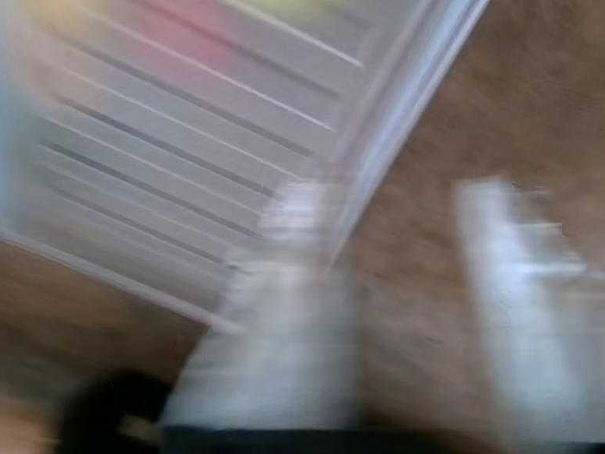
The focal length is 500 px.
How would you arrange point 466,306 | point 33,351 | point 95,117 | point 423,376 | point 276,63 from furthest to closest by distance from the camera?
point 33,351 > point 423,376 > point 466,306 > point 95,117 > point 276,63

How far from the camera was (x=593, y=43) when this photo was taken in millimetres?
245

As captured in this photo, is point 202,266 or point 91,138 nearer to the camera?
point 91,138

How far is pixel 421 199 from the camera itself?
1.113ft

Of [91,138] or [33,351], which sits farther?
[33,351]

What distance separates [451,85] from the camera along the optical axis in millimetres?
278

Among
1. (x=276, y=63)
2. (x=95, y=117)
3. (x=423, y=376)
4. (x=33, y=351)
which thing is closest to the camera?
(x=276, y=63)

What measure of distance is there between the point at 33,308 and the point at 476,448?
1.691ft

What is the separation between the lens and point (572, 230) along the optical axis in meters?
0.333

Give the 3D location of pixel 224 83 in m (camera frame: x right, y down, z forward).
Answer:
(-0.046, -0.086, 0.307)

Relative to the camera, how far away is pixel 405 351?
0.471 metres

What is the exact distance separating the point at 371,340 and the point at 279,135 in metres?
0.231

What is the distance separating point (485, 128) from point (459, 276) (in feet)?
0.450

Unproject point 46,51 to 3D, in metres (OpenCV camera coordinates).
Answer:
(-0.152, -0.105, 0.318)

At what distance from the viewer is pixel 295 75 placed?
29.4 cm

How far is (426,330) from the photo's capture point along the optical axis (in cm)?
44.2

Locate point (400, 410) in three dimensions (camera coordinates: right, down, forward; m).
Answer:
(0.112, 0.208, 0.558)

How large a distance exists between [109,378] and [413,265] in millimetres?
403

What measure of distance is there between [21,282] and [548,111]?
47.5 cm

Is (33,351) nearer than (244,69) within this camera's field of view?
No

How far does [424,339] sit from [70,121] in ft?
1.096

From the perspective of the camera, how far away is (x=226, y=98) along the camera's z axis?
315 mm

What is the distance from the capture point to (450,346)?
45.5 cm
